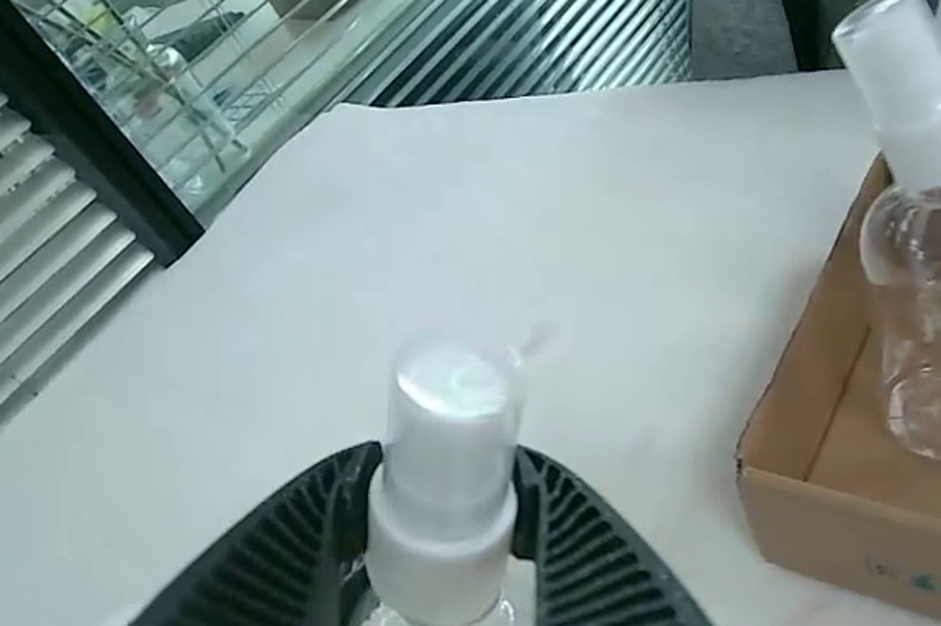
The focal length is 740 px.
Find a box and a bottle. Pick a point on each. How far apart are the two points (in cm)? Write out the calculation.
Box: pixel (851, 512), depth ~ 19.3 cm
Bottle: pixel (909, 82), depth ~ 16.3 cm
Offset across the image ~ 10.2 cm
Depth offset = 19.3 - 16.3 = 3.0 cm
Total distance = sqrt(offset across the image**2 + depth offset**2) = sqrt(10.2**2 + 3.0**2) = 10.6 cm
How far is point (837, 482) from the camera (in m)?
0.249
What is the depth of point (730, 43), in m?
0.463
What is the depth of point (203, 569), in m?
0.094
